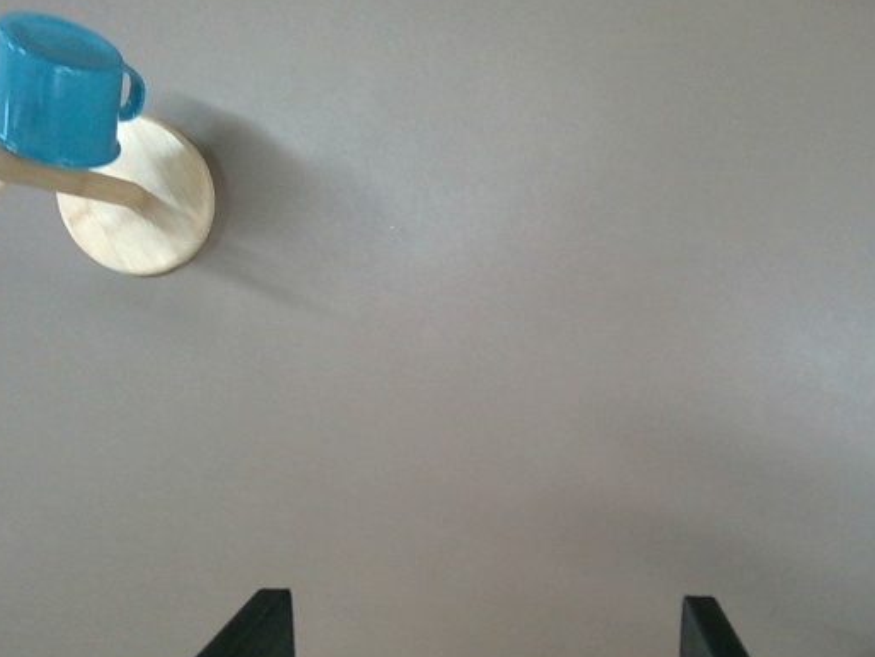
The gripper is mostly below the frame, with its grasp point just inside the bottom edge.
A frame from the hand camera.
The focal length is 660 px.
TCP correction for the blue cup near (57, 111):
Left: 0.29 m and up: 0.21 m.
